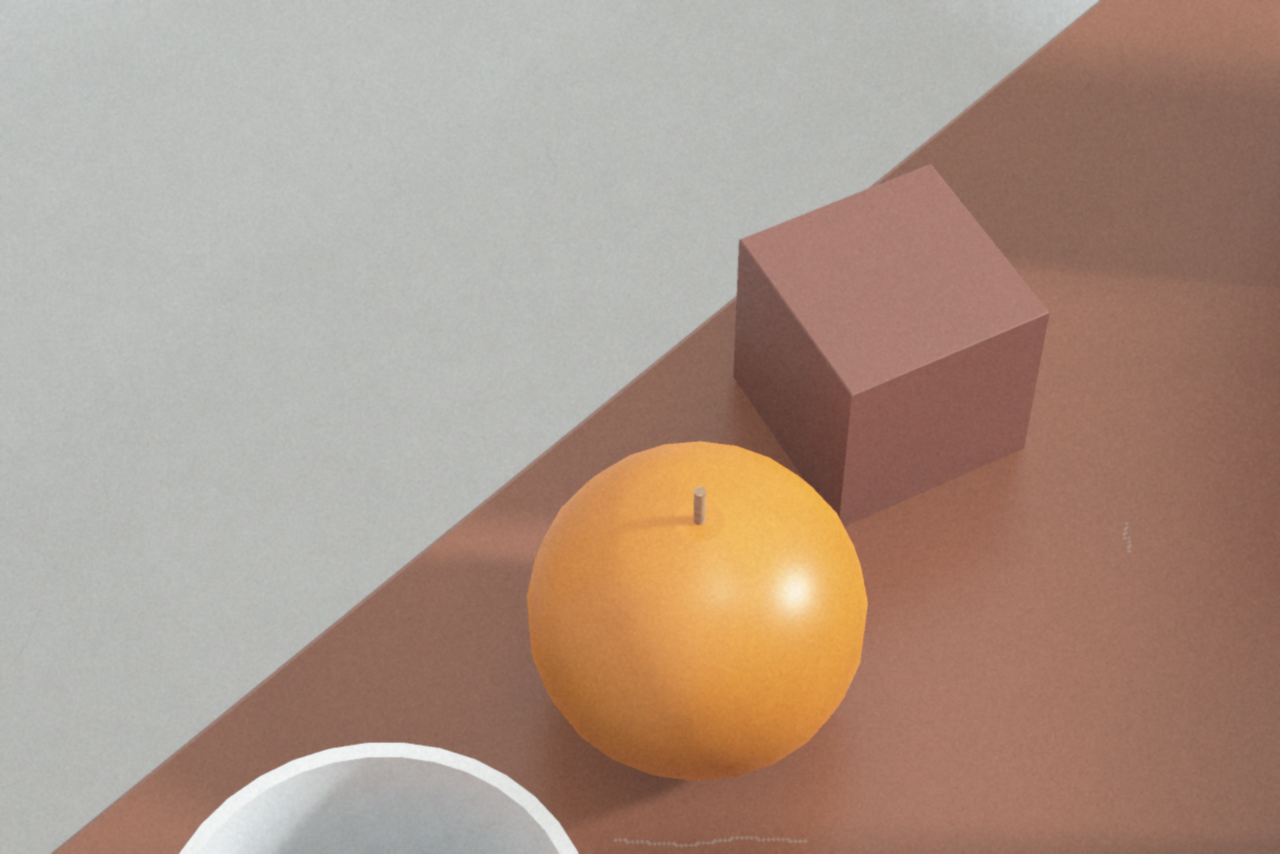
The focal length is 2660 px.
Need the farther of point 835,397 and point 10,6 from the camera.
Point 10,6.
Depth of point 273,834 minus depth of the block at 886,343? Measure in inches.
-3.5 inches.
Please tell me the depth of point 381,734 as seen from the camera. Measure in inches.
23.3 inches.
